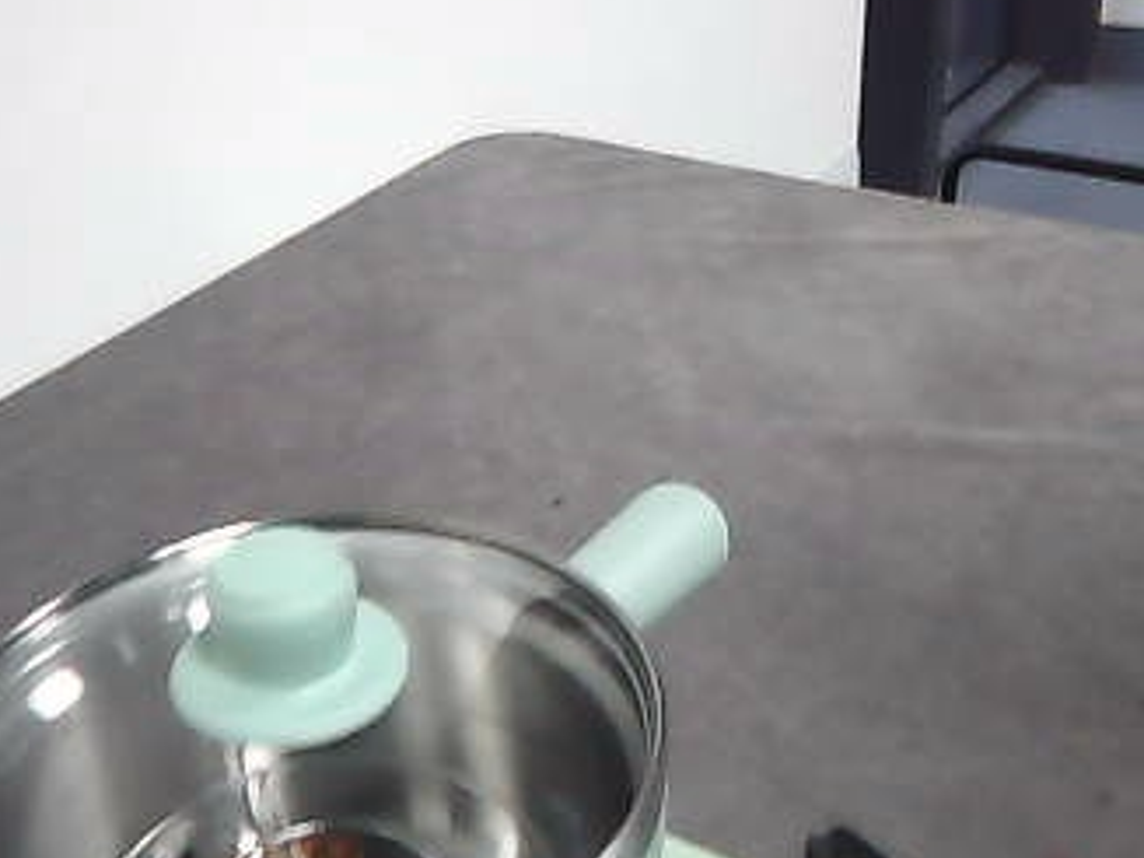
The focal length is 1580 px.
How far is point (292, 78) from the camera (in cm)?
88.7
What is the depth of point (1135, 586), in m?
0.601
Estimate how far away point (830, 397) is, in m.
0.729
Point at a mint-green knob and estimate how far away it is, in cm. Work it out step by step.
Position in the image: (292, 660)
Endpoints: (263, 741), (337, 544)
Size in pixels = sqrt((337 - 263)^2 + (741 - 544)^2) = 210 px
True size ≈ 4.2 cm
Distance = focal length * true size / size in pixels = 1580 * 4.2 / 210 = 31.6 cm
